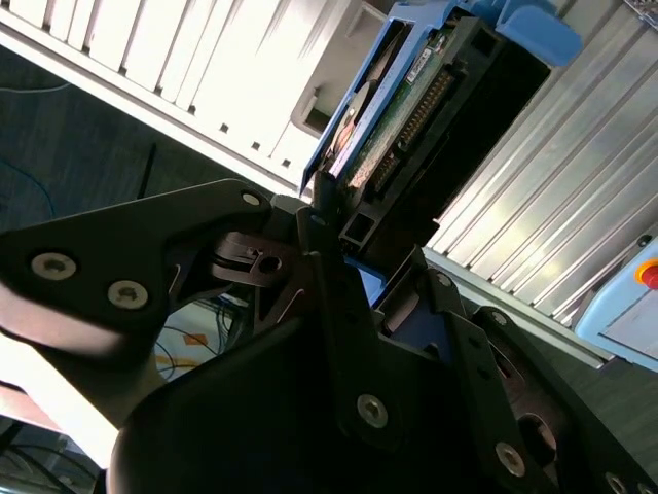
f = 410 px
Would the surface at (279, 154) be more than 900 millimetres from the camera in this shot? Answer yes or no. No.
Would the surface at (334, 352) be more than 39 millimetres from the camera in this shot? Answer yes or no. Yes.
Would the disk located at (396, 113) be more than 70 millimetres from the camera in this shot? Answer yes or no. Yes.
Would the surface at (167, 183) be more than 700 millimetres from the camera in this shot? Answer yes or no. Yes.
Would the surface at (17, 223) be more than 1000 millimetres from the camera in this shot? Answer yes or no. Yes.
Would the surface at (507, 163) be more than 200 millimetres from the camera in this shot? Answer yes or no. Yes.
